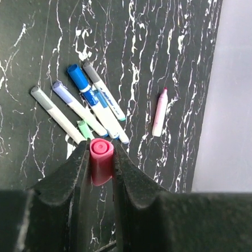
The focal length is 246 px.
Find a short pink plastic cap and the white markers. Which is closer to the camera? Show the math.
Short pink plastic cap: pixel (101, 162), depth ≈ 12.9 cm
White markers: pixel (82, 110), depth ≈ 33.1 cm
Depths: 12.9 < 33.1
Closer: short pink plastic cap
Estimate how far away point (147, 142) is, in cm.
49.9
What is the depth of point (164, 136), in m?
0.554
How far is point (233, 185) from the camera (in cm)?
71.5
